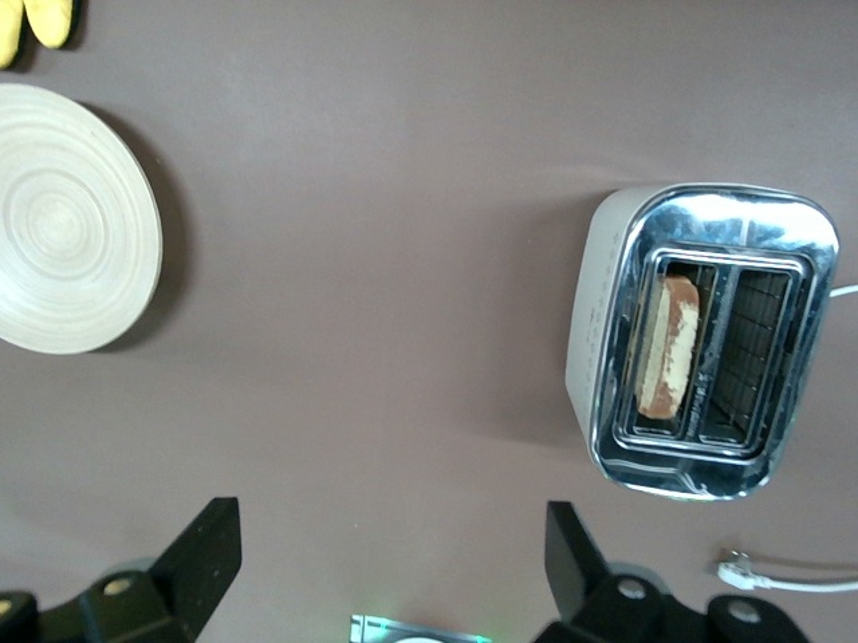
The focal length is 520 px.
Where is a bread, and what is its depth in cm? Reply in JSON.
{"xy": [675, 307], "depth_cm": 35.4}
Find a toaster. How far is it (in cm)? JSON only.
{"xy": [755, 248], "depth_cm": 36.7}
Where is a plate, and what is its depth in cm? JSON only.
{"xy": [78, 208], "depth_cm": 58.5}
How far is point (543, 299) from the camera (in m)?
0.576
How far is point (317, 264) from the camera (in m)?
0.596
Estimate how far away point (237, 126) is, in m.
0.569
